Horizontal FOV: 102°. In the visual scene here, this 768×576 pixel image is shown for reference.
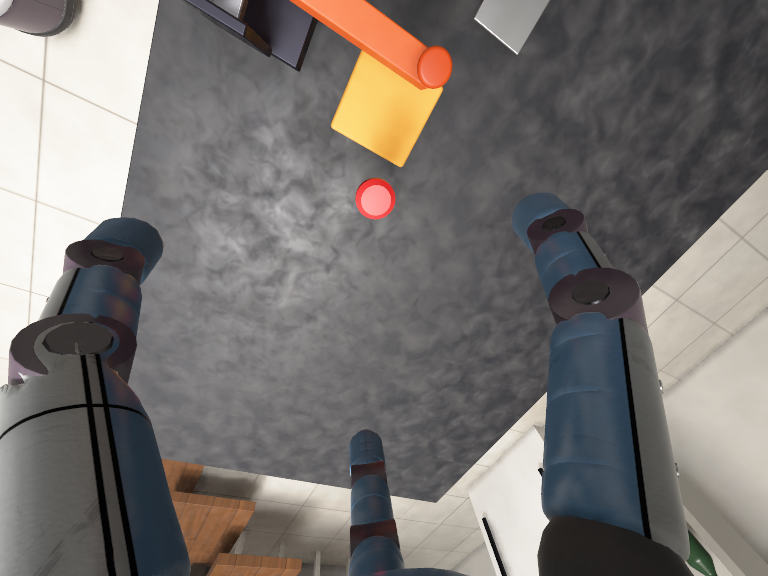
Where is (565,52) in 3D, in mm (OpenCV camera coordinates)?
(255, -331, 441)

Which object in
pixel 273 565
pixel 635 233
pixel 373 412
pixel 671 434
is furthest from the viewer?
pixel 671 434

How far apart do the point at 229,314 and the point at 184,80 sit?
0.359m

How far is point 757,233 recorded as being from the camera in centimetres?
157.1

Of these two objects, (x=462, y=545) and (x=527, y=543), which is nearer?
(x=527, y=543)

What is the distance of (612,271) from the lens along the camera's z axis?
0.236 ft

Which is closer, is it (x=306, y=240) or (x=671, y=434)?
(x=306, y=240)

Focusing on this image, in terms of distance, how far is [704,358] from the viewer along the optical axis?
2.004 meters

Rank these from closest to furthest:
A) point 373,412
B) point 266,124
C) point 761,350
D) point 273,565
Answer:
point 266,124 → point 373,412 → point 273,565 → point 761,350

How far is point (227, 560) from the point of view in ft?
5.199

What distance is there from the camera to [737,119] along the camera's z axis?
20.44 inches

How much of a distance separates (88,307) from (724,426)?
2807mm

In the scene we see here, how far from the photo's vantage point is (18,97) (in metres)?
0.952

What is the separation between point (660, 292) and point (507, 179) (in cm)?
173.8

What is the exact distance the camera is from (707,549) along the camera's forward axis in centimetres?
155.2

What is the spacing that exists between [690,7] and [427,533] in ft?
10.973

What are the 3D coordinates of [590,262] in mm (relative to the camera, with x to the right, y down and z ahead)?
(52, -6, 79)

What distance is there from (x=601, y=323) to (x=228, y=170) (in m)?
0.511

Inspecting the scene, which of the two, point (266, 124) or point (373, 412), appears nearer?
point (266, 124)

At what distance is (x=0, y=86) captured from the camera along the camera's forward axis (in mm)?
935

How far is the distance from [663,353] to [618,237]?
1902 millimetres

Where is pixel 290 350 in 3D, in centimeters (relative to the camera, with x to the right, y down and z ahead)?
(-18.8, 12.6, 63.0)

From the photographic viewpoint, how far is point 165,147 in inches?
17.07
